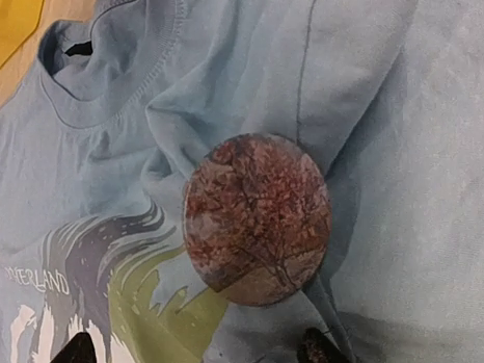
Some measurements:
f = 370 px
Input: If the yellow tray @ (x=15, y=9) were slid straight up to the top edge of the photo, would it still be in the right half?
[A] yes [B] no
Output: B
Input: If this image were displayed mirrored, would the part of the yellow tray @ (x=15, y=9) show up on the left or right half?
[A] right [B] left
Output: A
